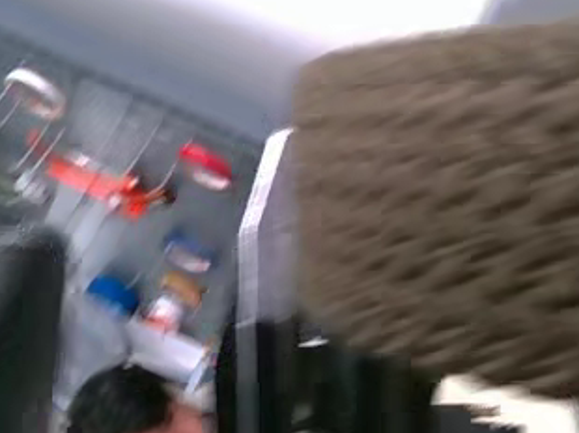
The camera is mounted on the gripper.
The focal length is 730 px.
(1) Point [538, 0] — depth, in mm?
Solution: 587mm.
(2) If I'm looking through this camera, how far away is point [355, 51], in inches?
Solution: 3.0in.
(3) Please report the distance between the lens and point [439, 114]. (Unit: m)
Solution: 0.061m.
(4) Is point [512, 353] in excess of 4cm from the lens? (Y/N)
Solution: Y.
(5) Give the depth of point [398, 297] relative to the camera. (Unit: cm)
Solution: 6.9cm.
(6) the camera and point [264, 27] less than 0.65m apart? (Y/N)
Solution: N.
